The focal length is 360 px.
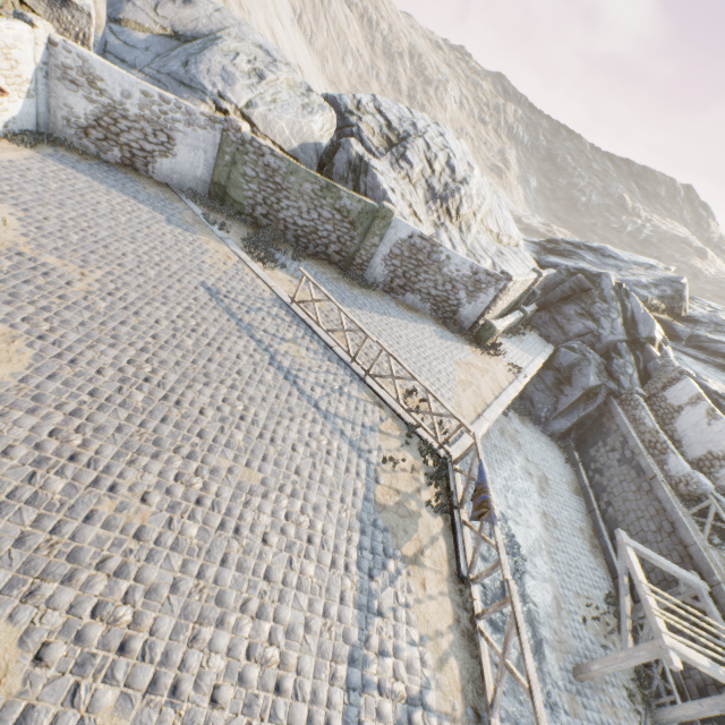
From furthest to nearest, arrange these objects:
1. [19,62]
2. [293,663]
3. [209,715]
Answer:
[19,62], [293,663], [209,715]

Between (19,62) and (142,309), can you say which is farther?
(19,62)

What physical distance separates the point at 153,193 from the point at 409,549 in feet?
47.0

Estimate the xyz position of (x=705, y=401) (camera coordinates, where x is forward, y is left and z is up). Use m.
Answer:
(16.48, -15.58, -1.78)

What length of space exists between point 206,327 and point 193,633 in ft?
21.4

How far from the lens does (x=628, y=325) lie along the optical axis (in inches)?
843

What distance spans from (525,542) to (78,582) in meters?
13.7

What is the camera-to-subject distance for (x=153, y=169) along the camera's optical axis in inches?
543

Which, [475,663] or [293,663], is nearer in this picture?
[293,663]

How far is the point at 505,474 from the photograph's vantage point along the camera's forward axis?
16.1 m

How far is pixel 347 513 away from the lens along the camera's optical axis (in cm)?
712

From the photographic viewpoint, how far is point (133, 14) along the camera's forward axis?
14609mm

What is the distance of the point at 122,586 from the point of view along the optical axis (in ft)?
15.7

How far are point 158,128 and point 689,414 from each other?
25.3m

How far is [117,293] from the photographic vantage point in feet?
28.3

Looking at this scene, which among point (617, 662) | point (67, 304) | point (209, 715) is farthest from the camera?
point (617, 662)

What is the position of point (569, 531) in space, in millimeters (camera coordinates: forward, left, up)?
(15164, -8648, -7084)

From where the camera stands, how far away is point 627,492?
52.8ft

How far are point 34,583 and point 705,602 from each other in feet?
53.6

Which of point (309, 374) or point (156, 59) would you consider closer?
point (309, 374)

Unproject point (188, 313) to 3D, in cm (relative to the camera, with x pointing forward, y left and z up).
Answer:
(929, 446, 126)

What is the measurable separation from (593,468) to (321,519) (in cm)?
1715

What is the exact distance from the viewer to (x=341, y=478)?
7.68 meters
